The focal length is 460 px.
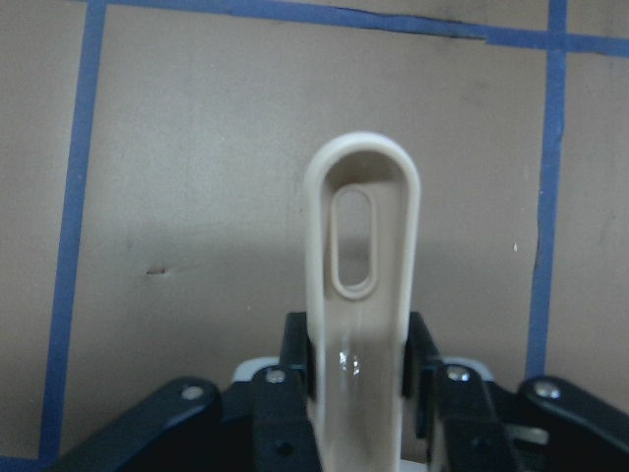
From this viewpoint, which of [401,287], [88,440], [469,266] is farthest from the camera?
[469,266]

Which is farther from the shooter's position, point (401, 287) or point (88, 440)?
point (401, 287)

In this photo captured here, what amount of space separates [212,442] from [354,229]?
0.148 m

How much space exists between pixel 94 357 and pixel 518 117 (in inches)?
10.02

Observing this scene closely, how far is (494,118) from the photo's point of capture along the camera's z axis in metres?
0.241

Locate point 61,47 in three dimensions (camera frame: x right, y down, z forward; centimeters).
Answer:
(-13.7, -10.2, 24.6)

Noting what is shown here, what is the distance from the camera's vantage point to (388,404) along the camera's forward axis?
155mm

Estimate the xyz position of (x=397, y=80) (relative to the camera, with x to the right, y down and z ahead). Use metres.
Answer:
(0.045, -0.084, 0.245)

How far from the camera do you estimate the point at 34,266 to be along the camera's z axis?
0.238m

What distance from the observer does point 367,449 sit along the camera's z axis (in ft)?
0.529

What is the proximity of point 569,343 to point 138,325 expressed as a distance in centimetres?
22.2

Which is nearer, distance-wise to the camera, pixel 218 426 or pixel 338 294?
pixel 218 426

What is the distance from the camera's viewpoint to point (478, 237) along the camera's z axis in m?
0.237

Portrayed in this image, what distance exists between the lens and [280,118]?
244 millimetres

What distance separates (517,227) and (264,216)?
0.434 ft

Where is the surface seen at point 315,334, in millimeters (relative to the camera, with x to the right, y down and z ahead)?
(0, 30, 138)

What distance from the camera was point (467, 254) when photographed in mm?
237

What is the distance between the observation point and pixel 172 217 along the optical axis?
23.9 centimetres

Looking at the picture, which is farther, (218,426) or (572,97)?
(572,97)

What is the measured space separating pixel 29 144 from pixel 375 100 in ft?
0.608

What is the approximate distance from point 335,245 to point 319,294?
0.021 meters

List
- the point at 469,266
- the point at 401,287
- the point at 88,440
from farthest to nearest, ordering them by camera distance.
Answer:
1. the point at 469,266
2. the point at 401,287
3. the point at 88,440

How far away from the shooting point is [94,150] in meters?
0.241
